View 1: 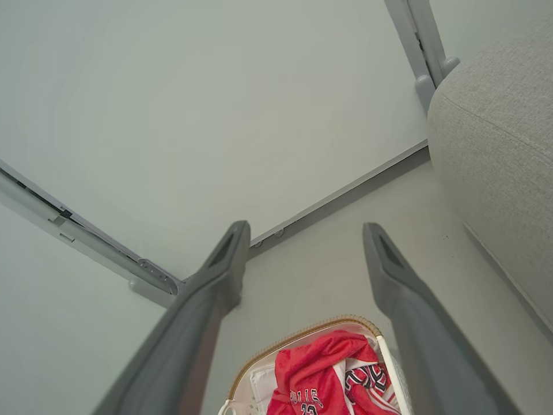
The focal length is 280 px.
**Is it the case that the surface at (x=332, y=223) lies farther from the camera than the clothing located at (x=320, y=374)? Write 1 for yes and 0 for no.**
1

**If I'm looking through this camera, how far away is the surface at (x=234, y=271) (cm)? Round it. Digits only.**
9

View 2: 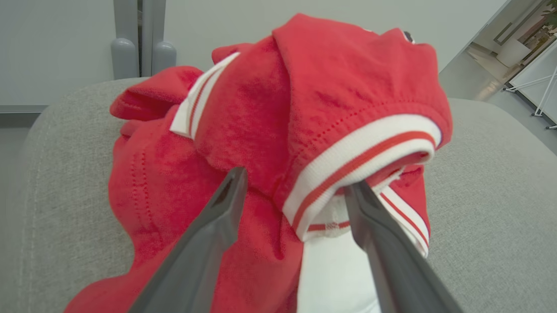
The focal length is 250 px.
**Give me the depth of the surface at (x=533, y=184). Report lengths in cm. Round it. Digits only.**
41

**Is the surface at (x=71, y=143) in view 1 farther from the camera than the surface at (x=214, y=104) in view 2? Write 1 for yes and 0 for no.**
1

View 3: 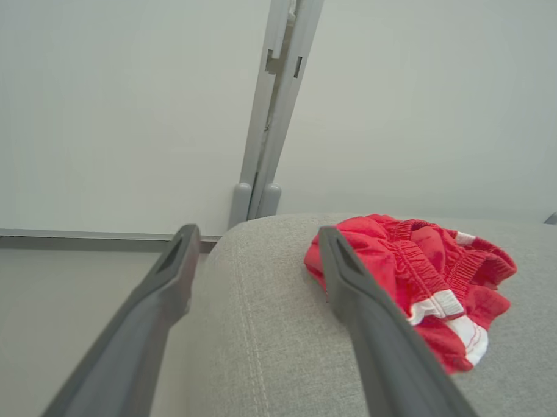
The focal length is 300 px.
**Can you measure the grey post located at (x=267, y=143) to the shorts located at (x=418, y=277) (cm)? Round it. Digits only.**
43

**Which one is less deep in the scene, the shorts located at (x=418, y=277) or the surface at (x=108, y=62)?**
shorts located at (x=418, y=277)

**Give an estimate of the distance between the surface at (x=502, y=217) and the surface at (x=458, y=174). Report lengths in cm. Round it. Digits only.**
28

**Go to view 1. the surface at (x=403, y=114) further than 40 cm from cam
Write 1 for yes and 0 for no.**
1

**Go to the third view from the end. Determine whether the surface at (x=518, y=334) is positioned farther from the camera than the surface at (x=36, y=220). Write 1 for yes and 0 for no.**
0

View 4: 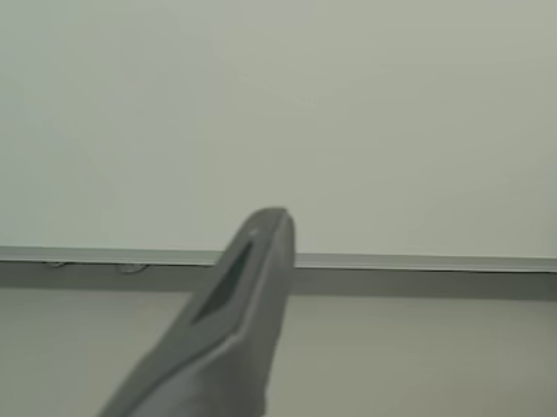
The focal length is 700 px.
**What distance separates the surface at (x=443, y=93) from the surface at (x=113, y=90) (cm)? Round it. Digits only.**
31

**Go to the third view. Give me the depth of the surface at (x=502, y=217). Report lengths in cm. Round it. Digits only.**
92

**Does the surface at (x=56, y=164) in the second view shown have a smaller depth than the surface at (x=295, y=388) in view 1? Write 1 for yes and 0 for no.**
1

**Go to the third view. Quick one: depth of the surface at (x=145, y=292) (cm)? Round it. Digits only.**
8

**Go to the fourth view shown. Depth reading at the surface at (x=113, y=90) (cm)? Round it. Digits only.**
69

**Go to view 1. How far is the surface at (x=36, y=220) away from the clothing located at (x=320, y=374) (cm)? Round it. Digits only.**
75

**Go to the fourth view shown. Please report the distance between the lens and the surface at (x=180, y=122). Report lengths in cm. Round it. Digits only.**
70

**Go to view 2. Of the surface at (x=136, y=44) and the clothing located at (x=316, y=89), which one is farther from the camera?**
surface at (x=136, y=44)

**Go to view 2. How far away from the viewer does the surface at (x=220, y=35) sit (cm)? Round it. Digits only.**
50

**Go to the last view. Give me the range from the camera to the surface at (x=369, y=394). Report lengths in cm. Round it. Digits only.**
70

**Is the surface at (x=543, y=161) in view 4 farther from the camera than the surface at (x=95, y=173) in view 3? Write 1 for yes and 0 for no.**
1

